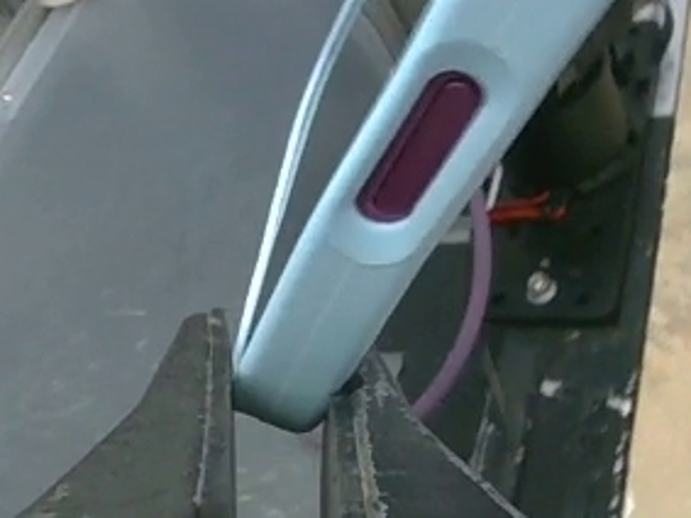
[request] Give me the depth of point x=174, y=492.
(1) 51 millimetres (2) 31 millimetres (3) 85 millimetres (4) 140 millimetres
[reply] 3
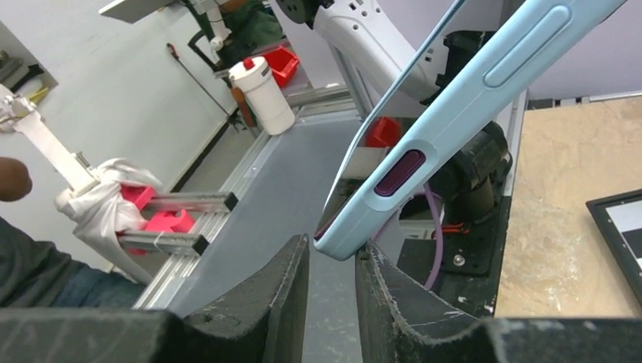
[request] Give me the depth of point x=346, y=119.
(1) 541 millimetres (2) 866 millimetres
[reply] 2
